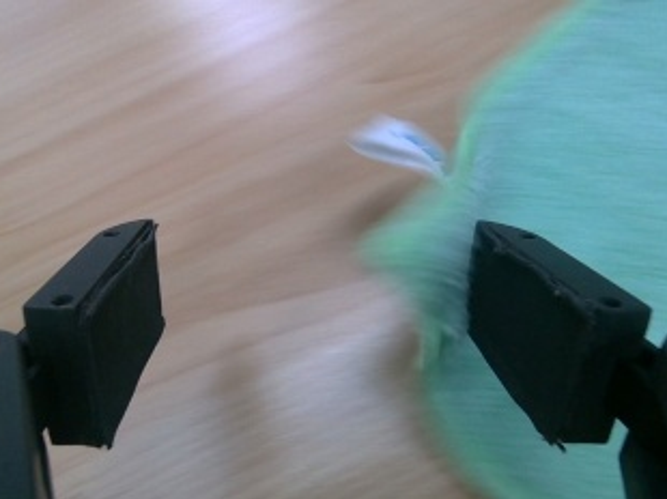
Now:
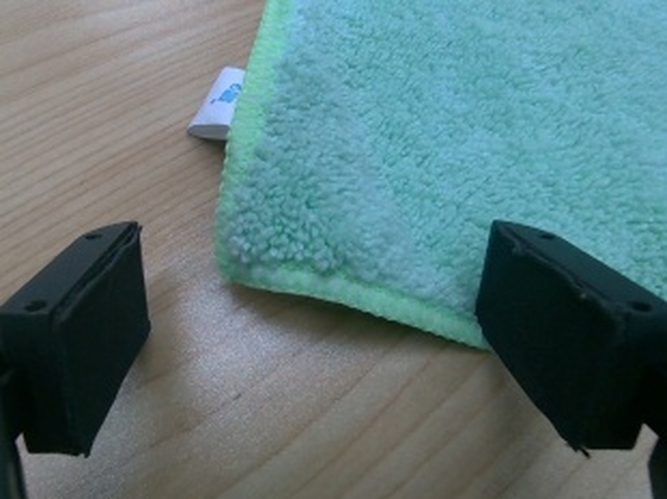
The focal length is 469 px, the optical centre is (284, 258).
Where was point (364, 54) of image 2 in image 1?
hidden
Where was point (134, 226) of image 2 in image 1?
on the gripper
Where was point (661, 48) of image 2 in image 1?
out of view
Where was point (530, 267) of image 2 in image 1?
on the gripper
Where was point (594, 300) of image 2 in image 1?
on the gripper
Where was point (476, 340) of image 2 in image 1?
moved
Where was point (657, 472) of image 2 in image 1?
on the gripper
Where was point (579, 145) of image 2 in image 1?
out of view
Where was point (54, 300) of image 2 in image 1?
on the gripper
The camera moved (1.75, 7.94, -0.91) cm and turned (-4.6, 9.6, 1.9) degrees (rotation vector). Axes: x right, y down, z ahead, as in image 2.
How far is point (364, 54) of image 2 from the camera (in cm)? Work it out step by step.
In image 1: hidden, so can't triangulate
Estimated depth ≈ 12.0 cm
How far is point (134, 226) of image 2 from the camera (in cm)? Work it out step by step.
In image 1: it moves with the camera, so can't triangulate
Estimated depth ≈ 9.3 cm
